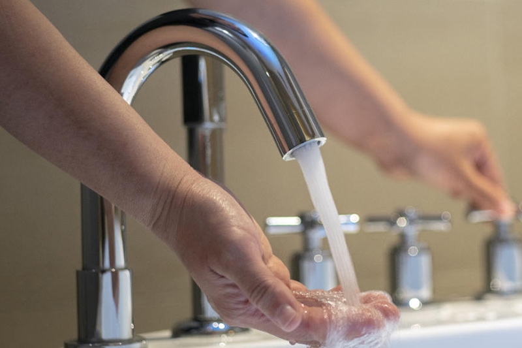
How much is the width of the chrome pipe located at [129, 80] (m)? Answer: 0.138 m
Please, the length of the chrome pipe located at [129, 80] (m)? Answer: 0.240 m
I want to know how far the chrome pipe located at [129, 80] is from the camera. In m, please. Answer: 0.821 m
